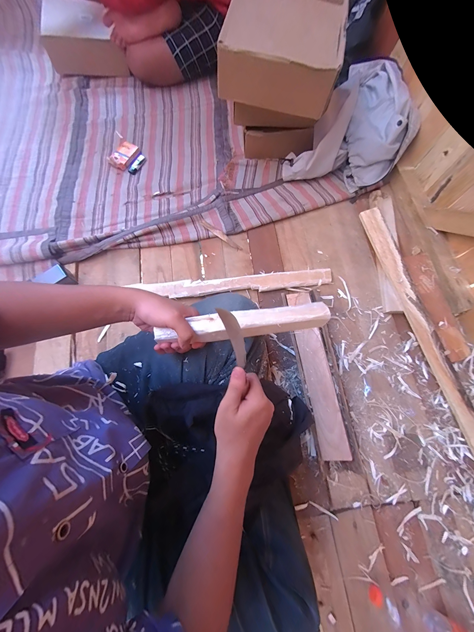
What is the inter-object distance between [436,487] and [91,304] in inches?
30.80

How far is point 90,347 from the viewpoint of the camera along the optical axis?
619 mm

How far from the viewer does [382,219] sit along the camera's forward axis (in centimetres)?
63.6

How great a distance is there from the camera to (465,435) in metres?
0.526

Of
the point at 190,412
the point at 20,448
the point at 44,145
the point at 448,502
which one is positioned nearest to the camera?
the point at 20,448

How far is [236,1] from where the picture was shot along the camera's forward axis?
52.3 cm

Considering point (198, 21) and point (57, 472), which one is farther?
point (198, 21)

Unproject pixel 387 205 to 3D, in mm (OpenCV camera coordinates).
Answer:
(446, -325, 693)

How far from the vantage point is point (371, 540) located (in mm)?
500

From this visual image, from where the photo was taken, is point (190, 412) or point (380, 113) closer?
point (190, 412)

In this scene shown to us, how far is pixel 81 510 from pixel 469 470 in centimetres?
75.8

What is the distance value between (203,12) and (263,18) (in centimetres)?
42.1

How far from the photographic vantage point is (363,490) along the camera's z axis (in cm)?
52.8

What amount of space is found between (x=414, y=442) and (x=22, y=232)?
1163mm

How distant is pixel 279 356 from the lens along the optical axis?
0.610m

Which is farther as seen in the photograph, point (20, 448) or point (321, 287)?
point (321, 287)

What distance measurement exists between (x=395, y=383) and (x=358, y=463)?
21.8cm

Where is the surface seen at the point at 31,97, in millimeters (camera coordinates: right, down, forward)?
(-729, -776, 832)

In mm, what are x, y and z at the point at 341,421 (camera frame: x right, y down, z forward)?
(224, 228, 506)

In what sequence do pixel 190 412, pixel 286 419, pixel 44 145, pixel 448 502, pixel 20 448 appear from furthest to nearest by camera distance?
pixel 44 145, pixel 448 502, pixel 286 419, pixel 190 412, pixel 20 448

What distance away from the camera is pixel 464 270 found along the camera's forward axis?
61.9 cm

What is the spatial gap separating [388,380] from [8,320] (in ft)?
2.426

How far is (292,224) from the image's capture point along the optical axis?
0.716 metres
